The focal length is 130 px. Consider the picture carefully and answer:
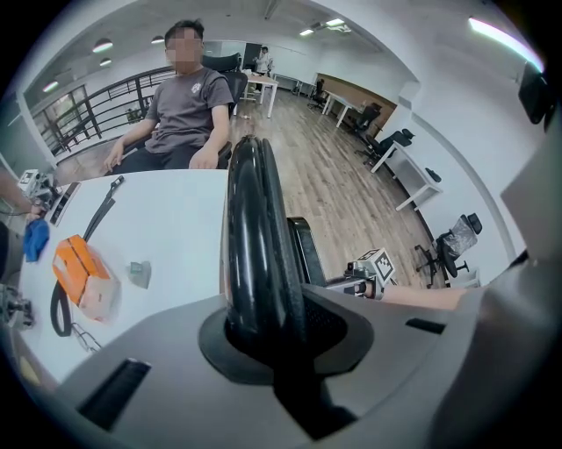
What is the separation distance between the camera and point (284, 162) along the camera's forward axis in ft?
5.44

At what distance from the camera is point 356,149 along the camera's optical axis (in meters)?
2.72

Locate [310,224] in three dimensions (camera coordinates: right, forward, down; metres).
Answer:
(0.280, 1.261, 0.031)

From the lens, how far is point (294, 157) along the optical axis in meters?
1.79

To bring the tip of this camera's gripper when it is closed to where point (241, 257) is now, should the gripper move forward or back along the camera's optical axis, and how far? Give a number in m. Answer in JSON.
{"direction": "back", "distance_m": 0.037}

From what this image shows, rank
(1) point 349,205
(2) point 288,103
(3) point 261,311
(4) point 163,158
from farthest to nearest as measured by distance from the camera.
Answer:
(2) point 288,103 → (1) point 349,205 → (4) point 163,158 → (3) point 261,311

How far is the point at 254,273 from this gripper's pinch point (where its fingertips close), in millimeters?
51

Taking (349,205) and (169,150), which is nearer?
(169,150)

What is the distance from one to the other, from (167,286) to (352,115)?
4.98 meters

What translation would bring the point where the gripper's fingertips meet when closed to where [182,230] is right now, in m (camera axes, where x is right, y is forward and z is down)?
(-0.198, 0.110, -0.035)

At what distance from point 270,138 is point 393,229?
233.0cm

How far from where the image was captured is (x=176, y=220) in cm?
22.5

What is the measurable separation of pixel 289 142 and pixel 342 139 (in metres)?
1.74

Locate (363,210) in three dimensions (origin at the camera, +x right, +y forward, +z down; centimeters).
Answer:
(109.7, 159.7, -14.5)

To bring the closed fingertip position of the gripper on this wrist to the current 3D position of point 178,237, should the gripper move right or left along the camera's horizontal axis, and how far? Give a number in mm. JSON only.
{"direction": "left", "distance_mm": 200}

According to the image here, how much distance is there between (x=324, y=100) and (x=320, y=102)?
16.6 centimetres

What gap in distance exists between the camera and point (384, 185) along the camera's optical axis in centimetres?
218.0

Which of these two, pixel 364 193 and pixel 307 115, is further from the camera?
pixel 307 115

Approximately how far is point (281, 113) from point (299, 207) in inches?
115.85

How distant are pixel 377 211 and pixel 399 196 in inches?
46.72

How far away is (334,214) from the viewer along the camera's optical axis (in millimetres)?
1405

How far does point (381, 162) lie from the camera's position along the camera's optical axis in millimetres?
2066

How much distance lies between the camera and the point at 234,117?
83.72 inches

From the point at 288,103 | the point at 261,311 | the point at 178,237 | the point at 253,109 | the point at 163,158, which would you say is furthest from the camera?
the point at 288,103

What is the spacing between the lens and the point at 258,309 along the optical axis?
6.7cm

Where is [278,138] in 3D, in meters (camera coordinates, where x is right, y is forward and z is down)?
(-0.043, 1.980, -1.351)

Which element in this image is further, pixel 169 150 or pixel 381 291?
pixel 169 150
